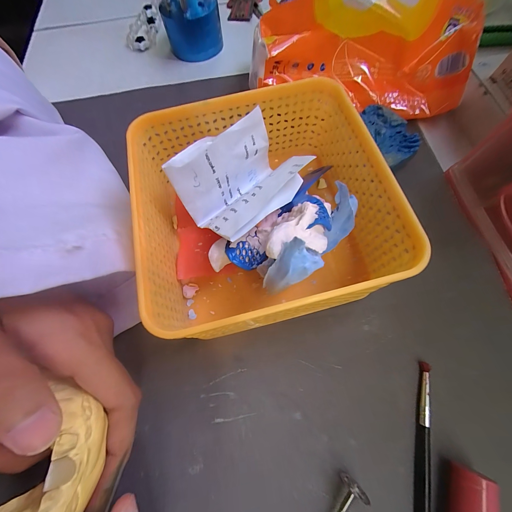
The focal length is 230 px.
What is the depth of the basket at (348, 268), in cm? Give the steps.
Edge pixels: (137, 298), (427, 235)
Real size ≈ 18.4 cm
Size in pixels = sqrt((427 - 137)^2 + (298 - 235)^2) = 297 px
Depth = focal length * real size / size in pixels = 230 * 18.4 / 297 = 14.2 cm
